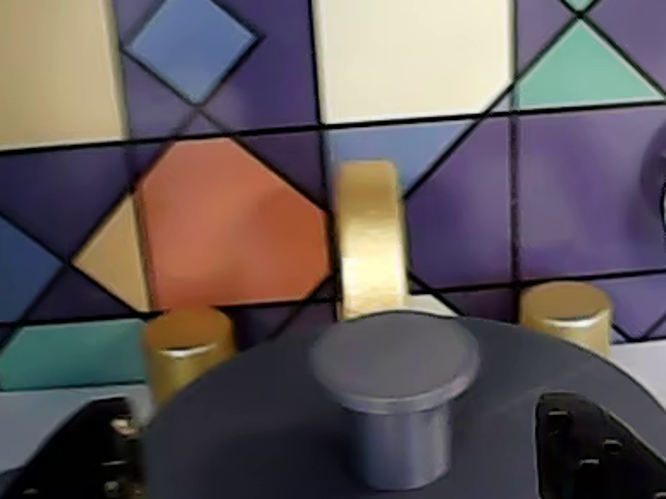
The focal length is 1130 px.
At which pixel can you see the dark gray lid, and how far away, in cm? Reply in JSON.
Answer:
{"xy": [277, 487], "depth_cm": 19.1}

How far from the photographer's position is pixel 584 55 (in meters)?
0.322

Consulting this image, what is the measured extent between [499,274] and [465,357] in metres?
0.175

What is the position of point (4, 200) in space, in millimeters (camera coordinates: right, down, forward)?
(-100, -15, 348)

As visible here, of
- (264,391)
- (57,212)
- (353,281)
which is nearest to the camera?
(264,391)

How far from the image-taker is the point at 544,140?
33.4 centimetres

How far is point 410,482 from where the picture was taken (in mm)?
186

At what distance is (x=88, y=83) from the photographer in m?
0.331

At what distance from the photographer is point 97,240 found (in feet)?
1.156

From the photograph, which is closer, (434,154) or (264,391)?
(264,391)

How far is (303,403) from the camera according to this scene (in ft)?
0.705

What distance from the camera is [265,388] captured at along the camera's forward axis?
8.72 inches

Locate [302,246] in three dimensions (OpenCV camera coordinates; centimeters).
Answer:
(-0.9, -0.1, 35.1)

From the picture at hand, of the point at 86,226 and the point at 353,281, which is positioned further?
the point at 86,226

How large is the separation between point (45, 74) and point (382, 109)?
0.324 feet

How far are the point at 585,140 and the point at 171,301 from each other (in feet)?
0.455

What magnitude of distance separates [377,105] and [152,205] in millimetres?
76

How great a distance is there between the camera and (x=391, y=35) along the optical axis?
0.321 m
